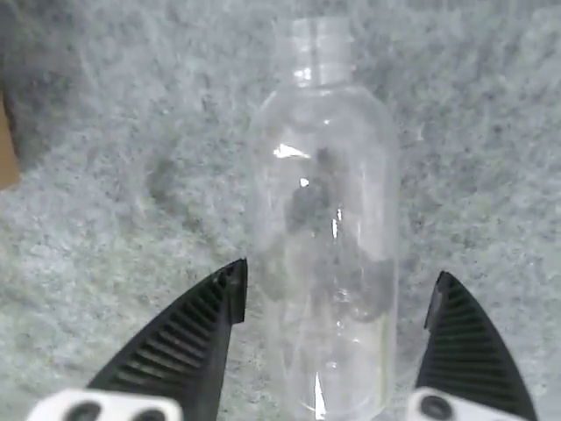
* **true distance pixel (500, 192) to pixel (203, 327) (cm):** 10
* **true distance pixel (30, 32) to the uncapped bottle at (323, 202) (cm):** 10
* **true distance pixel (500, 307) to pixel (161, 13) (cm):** 15
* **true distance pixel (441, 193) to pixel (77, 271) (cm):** 13
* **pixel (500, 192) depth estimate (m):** 0.13
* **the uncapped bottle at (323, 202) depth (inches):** 5
